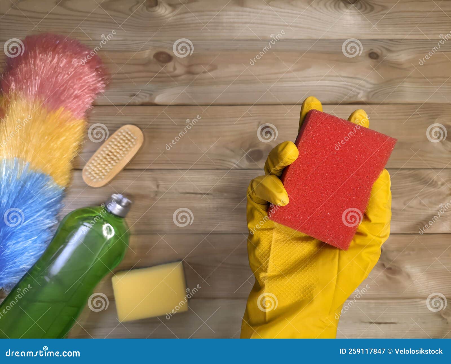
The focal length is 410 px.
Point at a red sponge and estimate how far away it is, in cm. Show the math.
Location: (332, 177)
Edges: (310, 236), (352, 123)
Size in pixels = √((352 − 310)² + (236 − 123)²) = 121 px
Physical size ≈ 10.2 cm
Depth = focal length × physical size ÷ size in pixels = 410 × 10.2 ÷ 121 = 34.6 cm
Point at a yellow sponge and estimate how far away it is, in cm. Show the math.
Location: (150, 291)
Edges: (115, 299), (185, 284)
Size in pixels = √((185 − 115)² + (299 − 284)²) = 72 px
Physical size ≈ 7.5 cm
Depth = focal length × physical size ÷ size in pixels = 410 × 7.5 ÷ 72 = 42.7 cm
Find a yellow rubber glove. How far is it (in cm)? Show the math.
Location: (304, 258)
Edges: (286, 336), (353, 112)
Size in pixels = √((353 − 286)² + (336 − 112)²) = 234 px
Physical size ≈ 22.0 cm
Depth = focal length × physical size ÷ size in pixels = 410 × 22.0 ÷ 234 = 38.5 cm
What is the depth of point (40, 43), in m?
0.45
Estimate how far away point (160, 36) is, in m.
0.45
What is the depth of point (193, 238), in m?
0.45
